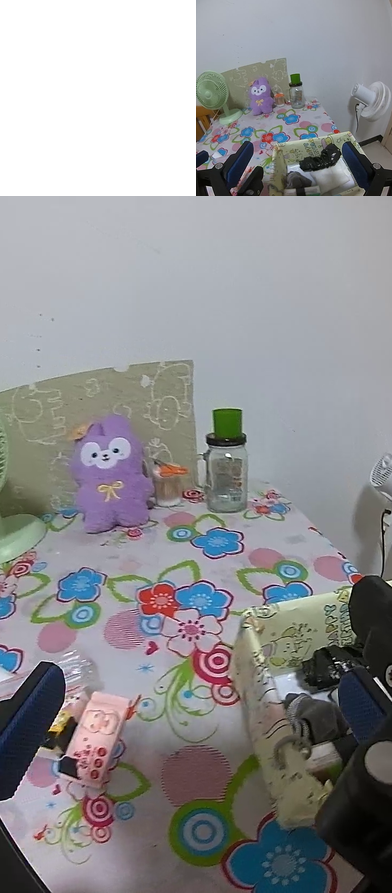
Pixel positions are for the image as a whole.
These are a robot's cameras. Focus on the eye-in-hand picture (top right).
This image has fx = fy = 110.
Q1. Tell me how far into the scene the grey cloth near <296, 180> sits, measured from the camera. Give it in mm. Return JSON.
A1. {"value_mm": 186}

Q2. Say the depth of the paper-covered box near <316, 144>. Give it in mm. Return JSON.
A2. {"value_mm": 254}

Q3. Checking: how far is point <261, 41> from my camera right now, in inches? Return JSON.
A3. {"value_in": 24.1}

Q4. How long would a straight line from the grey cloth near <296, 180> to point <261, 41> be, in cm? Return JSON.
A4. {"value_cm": 71.0}

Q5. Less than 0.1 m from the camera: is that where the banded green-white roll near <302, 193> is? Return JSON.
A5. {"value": false}

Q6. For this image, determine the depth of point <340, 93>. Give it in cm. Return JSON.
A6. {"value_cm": 78.7}

